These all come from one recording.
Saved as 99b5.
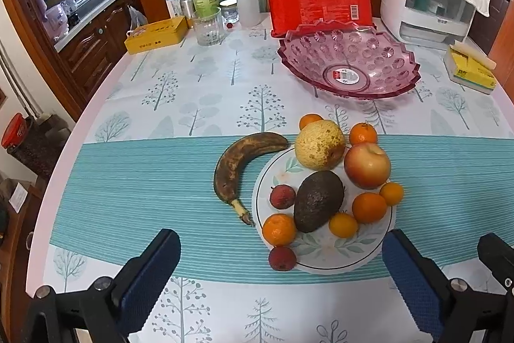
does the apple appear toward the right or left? Right.
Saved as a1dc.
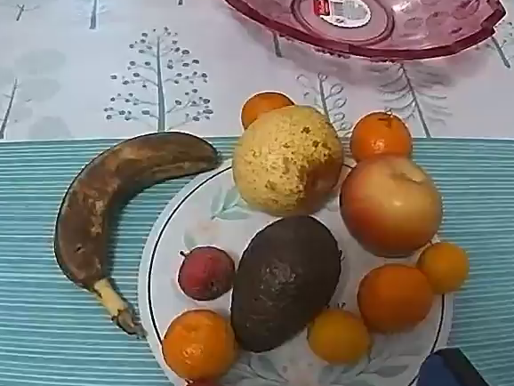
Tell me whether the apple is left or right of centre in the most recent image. Right.
